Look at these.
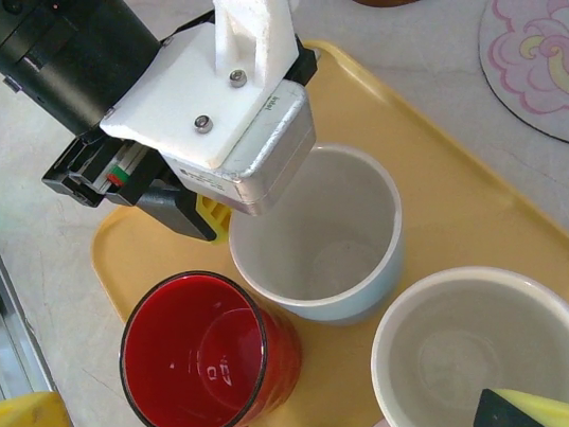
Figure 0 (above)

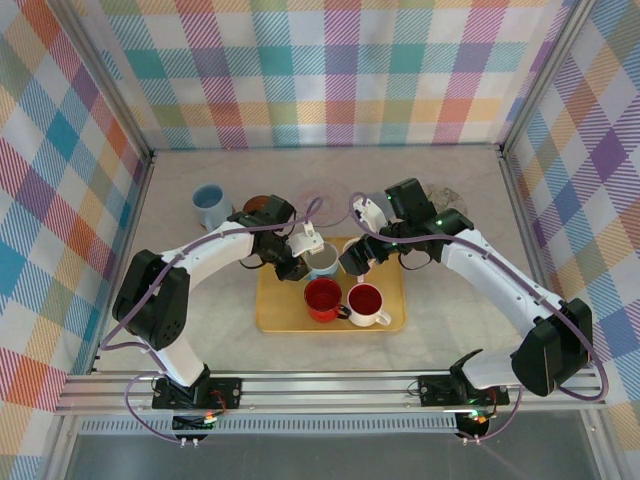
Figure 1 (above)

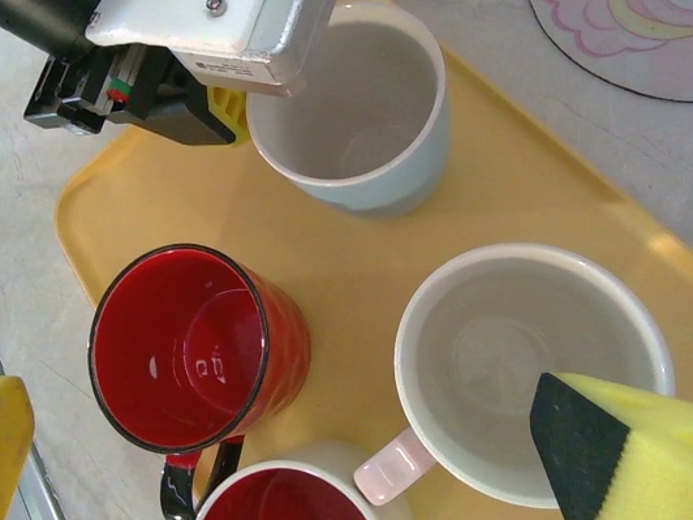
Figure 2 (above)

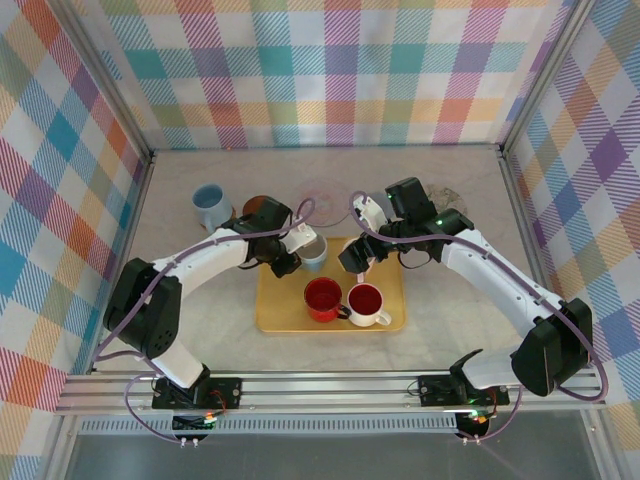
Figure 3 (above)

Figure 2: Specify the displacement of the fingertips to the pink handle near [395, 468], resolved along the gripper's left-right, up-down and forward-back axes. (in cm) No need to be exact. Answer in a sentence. Move 4 cm to the right, 9 cm down and 5 cm forward.
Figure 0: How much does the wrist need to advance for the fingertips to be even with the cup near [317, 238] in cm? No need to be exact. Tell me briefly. 18 cm ahead.
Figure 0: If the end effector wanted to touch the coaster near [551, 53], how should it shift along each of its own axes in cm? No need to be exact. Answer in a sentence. You'd move 19 cm to the right, 7 cm up and 24 cm forward.
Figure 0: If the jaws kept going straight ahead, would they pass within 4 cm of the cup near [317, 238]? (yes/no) no
